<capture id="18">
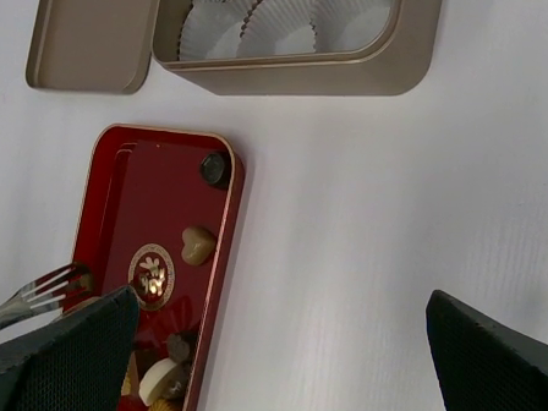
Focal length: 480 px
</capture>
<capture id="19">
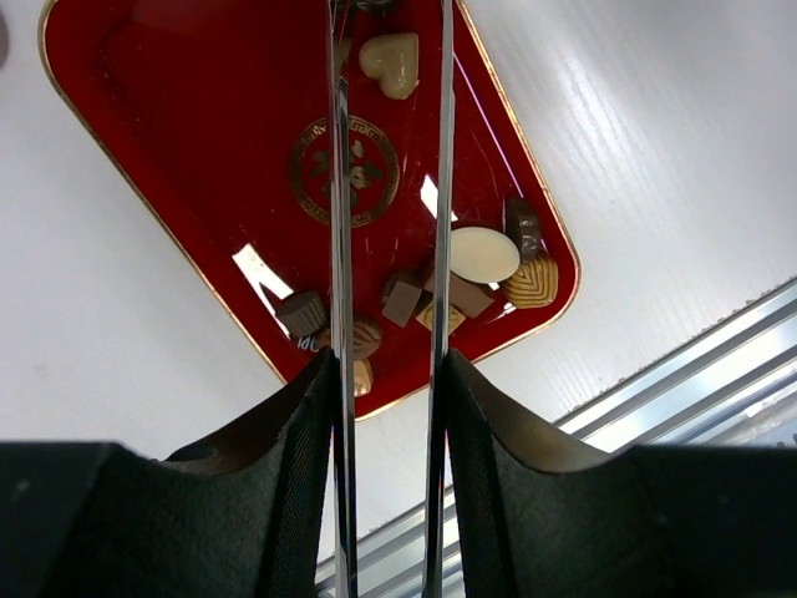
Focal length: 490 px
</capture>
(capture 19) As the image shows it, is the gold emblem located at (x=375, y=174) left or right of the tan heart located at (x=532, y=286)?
left
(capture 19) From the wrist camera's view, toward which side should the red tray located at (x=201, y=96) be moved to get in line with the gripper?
right
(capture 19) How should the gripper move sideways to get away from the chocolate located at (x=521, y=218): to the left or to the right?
left
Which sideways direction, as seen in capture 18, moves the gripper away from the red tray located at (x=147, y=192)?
right
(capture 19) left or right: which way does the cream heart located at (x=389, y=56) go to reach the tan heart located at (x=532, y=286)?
right
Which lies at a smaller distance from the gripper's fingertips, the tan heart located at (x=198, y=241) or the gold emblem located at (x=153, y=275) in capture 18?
the tan heart
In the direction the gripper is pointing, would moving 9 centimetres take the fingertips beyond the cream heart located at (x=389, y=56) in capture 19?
no
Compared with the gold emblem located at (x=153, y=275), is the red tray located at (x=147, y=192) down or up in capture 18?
up
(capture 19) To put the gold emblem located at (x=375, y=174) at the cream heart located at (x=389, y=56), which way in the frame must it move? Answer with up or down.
up
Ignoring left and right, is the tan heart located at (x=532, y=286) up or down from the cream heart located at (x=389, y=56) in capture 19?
down
